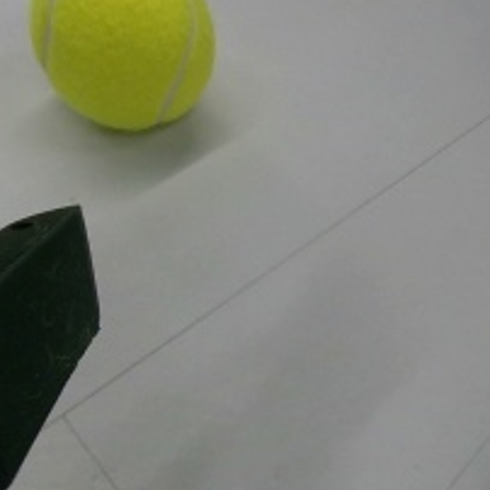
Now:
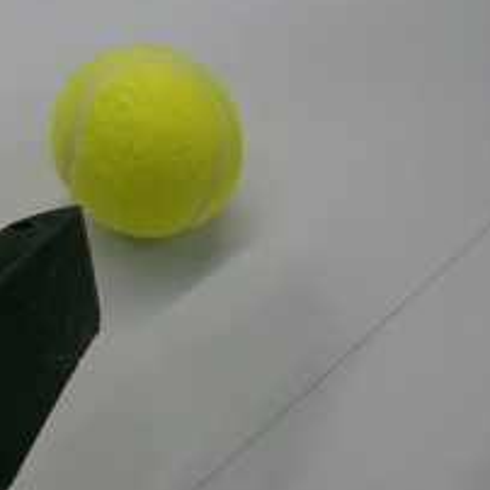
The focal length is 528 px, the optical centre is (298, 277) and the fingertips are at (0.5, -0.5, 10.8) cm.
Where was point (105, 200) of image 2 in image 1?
[80, 77]
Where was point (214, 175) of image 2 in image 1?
[186, 70]
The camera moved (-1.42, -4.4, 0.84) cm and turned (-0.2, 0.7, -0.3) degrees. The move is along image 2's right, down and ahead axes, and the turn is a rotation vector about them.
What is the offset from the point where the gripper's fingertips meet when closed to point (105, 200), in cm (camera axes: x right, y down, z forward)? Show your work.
In image 1: (80, 77)
Lens distortion: small
With the camera's turn undone = (80, 77) rotated by (0.2, -0.7, 0.3) degrees = (73, 73)
Disparity in y = 73 - 200 = -127 px
Pixels from centre = 73 - 277 = -204 px
Depth = (focal length * move down - pixels from centre * move ahead) / disparity = (528 * (-4.4) - (-204) * 0.84) / (-127) = (-2323.2 - (-171.36)) / (-127) = -2151.84 / (-127) = 16.9 cm
Right of the camera = (x - centre x) * depth / focal length = (105 - 298) * 16.9 / 528 = -6.2 cm
Down from the camera = (y - centre y) * depth / focal length = (200 - 277) * 16.9 / 528 = -2.5 cm
From the fingertips = (right, down, depth) - fingertips = (-6.2, -2.5, 16.9) - (0.5, -0.5, 10.8) = (-6.7, -2.0, 6.1) cm
Between the fingers? no
